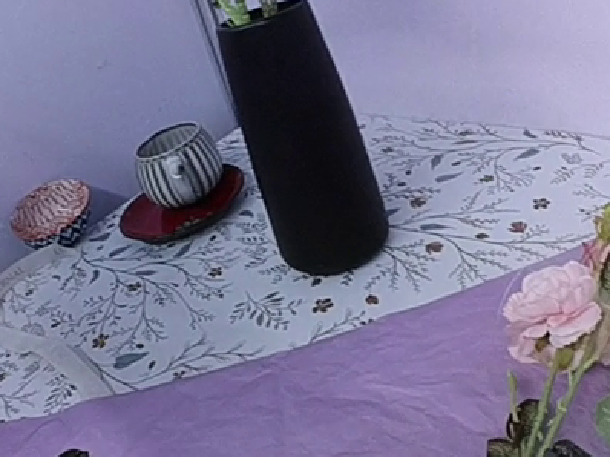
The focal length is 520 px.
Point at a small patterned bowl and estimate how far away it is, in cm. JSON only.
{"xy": [51, 213], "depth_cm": 62.4}
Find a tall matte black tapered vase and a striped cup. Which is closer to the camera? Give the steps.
Tall matte black tapered vase: at (313, 170), depth ≈ 38.2 cm
Striped cup: at (180, 164), depth ≈ 53.4 cm
Depths: 38.2 < 53.4
Closer: tall matte black tapered vase
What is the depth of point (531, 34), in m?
0.490
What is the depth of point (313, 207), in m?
0.396
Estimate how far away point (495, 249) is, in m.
0.400
